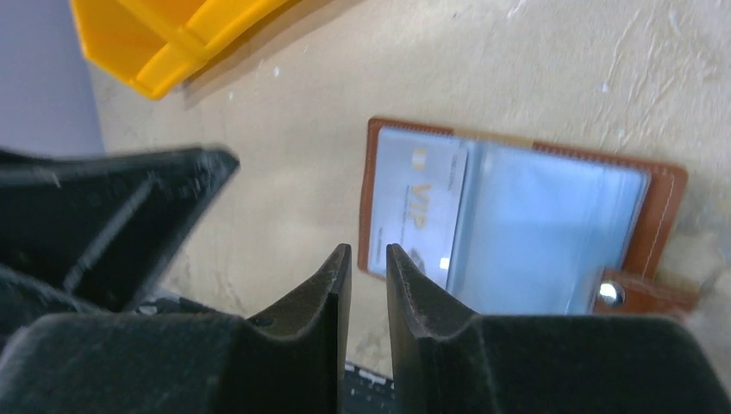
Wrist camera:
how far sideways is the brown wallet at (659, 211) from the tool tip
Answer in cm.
It's 11.1cm to the right.
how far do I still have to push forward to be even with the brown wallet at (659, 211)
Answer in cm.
Around 0.7cm to go.
